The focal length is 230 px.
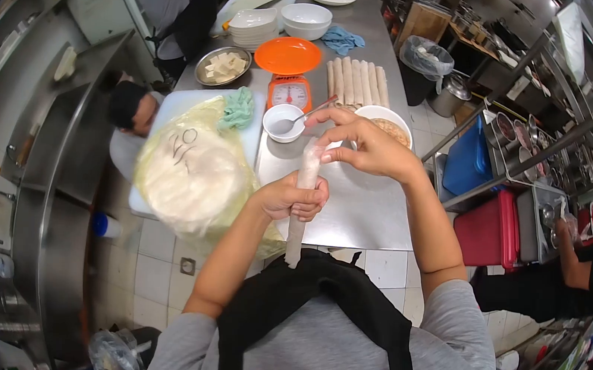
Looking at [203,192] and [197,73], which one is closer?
[203,192]

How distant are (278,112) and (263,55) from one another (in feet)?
0.51

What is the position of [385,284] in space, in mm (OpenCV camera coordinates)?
(566, 629, 1276)

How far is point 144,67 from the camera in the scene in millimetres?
1164

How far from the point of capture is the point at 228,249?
33.8cm

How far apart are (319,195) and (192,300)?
0.27 meters

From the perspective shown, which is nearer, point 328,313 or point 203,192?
point 328,313

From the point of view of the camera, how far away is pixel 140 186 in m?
0.49

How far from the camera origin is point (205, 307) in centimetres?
29.9

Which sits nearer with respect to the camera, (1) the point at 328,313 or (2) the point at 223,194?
(1) the point at 328,313

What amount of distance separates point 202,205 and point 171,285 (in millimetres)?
1157

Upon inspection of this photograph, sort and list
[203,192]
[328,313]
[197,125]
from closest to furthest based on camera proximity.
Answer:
[328,313] < [203,192] < [197,125]

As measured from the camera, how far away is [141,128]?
63.2 centimetres

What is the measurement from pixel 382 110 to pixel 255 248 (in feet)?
1.54

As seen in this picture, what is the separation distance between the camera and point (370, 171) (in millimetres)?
266

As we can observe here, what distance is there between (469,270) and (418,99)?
1.50 m

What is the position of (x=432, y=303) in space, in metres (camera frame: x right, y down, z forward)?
(0.188, 0.162, 0.243)

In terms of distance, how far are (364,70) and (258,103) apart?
35.7cm

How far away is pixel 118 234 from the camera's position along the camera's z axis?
1.26 m

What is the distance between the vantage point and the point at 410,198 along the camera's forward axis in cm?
27.7

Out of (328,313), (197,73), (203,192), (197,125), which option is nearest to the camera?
(328,313)

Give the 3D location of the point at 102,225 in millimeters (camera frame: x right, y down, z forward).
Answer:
(-1253, 256, 1064)

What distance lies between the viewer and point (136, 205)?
49.2cm
